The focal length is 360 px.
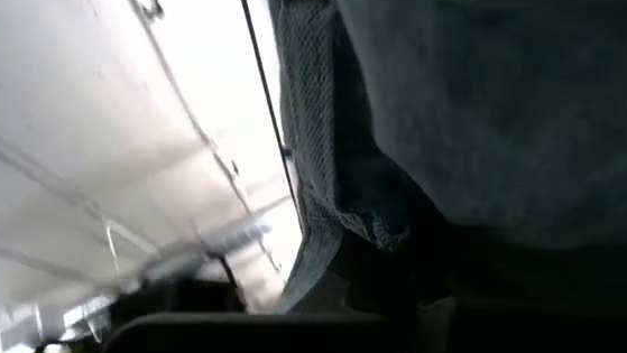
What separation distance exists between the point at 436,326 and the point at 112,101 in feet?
7.696

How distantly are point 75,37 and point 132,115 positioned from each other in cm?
52.9

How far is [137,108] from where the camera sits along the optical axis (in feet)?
7.052

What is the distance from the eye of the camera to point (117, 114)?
84.10 inches

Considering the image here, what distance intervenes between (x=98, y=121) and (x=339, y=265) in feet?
7.938

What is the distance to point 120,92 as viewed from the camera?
2.036 m

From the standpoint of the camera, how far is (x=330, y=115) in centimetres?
8.4

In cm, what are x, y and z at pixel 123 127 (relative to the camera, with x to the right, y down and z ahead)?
(-113.3, -29.5, 220.9)

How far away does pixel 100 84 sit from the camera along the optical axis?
1963mm

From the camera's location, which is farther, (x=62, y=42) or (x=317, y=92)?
(x=62, y=42)

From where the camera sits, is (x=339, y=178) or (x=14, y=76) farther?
(x=14, y=76)

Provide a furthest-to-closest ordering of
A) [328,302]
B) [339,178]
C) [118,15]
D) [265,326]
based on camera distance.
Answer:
[118,15], [339,178], [328,302], [265,326]

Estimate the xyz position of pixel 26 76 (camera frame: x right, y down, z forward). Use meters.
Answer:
(-1.393, -0.484, 1.805)

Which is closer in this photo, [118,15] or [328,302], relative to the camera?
[328,302]

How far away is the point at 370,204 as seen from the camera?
3.50 inches

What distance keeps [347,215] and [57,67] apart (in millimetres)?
2214

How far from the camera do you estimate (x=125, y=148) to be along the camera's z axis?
2.333 metres

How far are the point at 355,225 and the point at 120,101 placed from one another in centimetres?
230.9

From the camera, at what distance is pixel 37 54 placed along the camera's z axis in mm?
1744

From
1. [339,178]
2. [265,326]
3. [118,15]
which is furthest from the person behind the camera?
[118,15]

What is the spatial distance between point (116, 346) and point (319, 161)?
0.198ft

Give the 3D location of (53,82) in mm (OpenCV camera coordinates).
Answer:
(-1310, -474, 1867)

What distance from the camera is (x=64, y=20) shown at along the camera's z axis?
167.6 centimetres
